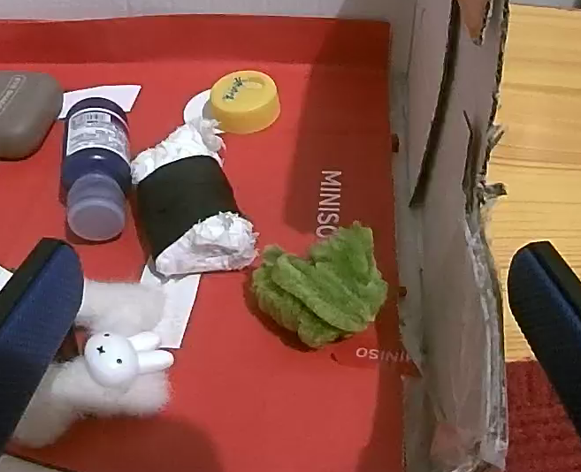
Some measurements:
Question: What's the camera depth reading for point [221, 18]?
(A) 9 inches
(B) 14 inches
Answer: (A) 9 inches

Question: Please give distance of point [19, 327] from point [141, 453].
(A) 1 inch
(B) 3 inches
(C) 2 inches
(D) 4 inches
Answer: (B) 3 inches

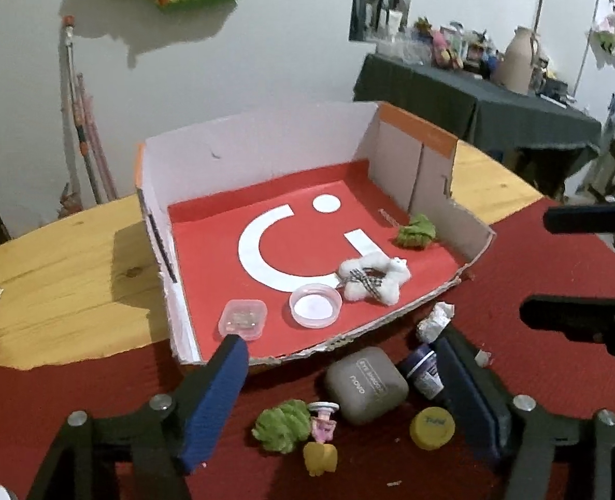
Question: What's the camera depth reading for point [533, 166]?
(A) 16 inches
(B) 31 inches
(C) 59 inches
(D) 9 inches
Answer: (C) 59 inches

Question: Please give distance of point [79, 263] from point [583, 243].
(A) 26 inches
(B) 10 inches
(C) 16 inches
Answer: (A) 26 inches

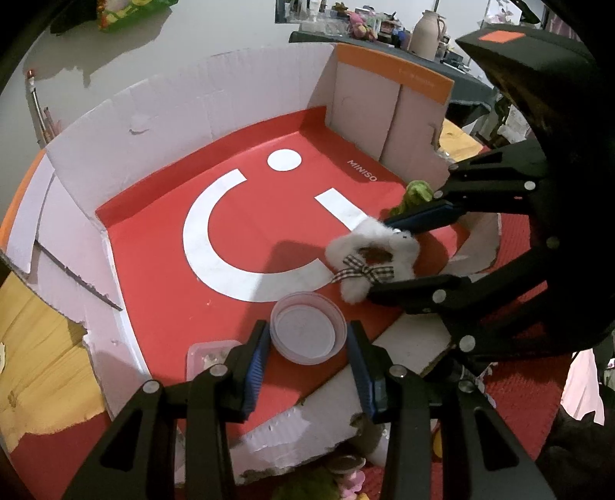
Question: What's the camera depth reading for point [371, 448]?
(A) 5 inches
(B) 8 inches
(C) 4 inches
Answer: (C) 4 inches

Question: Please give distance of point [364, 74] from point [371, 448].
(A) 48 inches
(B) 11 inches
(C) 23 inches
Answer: (B) 11 inches

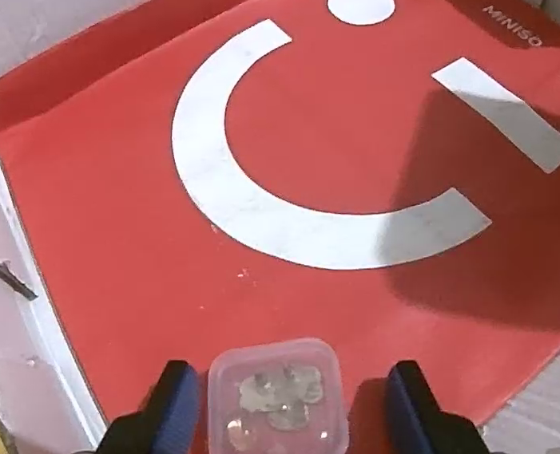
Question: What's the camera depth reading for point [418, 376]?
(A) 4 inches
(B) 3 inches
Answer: (A) 4 inches

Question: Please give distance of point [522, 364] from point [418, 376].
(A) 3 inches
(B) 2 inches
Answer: (B) 2 inches

